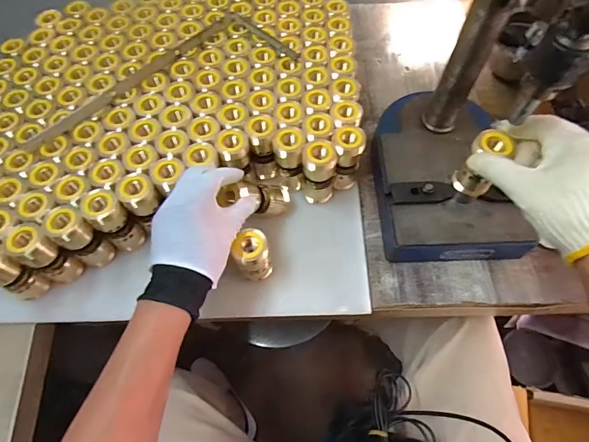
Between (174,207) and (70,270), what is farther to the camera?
(70,270)

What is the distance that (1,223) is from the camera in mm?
415

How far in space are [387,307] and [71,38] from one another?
600 millimetres

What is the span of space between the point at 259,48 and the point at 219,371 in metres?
0.913

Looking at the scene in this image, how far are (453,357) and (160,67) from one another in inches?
23.82

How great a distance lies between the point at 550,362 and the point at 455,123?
906 mm

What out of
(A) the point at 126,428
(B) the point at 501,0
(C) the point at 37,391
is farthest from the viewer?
(C) the point at 37,391

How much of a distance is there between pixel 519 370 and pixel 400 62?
2.924 feet

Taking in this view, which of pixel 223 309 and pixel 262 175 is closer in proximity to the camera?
pixel 223 309

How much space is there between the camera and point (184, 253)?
0.359 m

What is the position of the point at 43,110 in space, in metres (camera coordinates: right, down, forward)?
(-0.332, -0.146, 0.498)

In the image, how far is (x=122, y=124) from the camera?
1.592 ft

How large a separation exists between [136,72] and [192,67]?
0.076 metres

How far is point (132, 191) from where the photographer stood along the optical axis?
43.4 cm

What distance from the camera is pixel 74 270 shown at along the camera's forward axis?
0.464 meters

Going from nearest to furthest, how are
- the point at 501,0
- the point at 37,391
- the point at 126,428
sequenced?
the point at 126,428 → the point at 501,0 → the point at 37,391

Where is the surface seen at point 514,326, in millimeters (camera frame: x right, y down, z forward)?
(604, 290, 1009)

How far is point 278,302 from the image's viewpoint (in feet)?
1.471

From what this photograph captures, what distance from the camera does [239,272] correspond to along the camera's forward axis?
1.509ft

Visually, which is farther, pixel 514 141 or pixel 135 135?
pixel 135 135

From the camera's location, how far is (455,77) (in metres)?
0.444

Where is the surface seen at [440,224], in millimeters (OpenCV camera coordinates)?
(178, 4, 450)

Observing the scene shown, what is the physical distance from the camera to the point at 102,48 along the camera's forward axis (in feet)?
1.807
